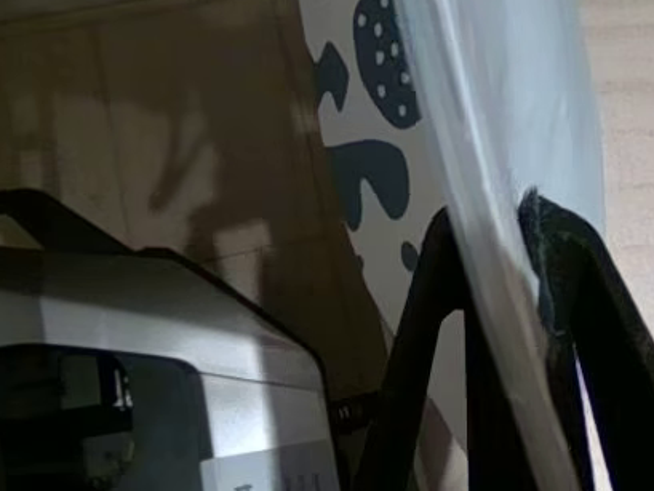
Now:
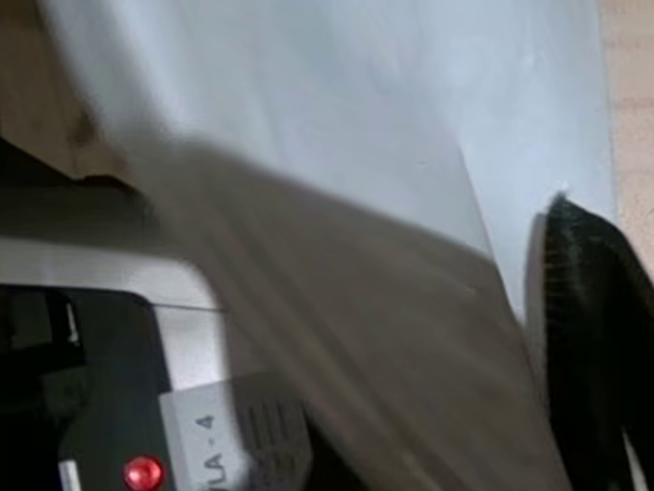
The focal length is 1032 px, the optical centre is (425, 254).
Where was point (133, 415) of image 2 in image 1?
[174, 479]
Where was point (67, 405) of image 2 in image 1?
[107, 469]
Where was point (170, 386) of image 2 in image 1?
[211, 453]
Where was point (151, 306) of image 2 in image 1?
[198, 374]
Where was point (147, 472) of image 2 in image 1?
out of view
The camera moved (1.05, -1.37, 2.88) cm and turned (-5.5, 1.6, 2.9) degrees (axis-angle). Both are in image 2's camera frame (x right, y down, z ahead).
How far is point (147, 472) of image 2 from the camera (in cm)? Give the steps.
Same point in image 1: out of view, so can't triangulate
Depth ≈ 73.8 cm
